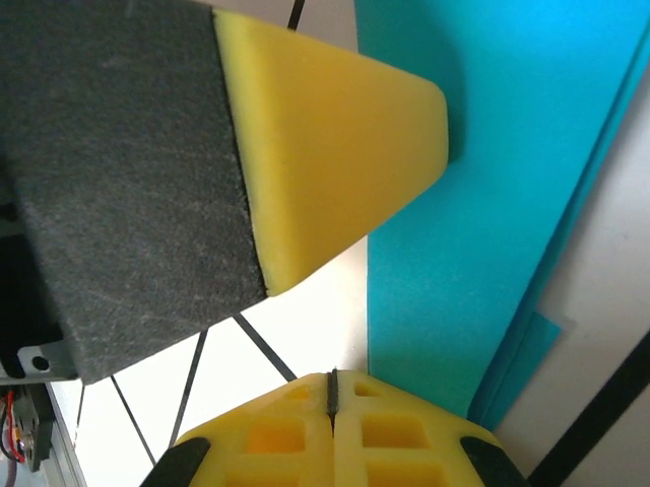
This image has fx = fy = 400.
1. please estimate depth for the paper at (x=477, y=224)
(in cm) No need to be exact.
around 7 centimeters
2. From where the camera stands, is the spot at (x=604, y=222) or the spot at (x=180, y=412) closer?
the spot at (x=604, y=222)
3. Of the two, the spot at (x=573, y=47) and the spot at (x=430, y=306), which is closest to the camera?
the spot at (x=573, y=47)
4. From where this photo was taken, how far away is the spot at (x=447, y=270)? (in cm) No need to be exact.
around 8 centimeters
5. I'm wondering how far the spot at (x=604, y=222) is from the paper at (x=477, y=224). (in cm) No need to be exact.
around 2 centimeters
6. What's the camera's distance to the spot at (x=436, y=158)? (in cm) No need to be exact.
around 7 centimeters
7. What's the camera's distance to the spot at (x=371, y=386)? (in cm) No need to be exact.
around 8 centimeters
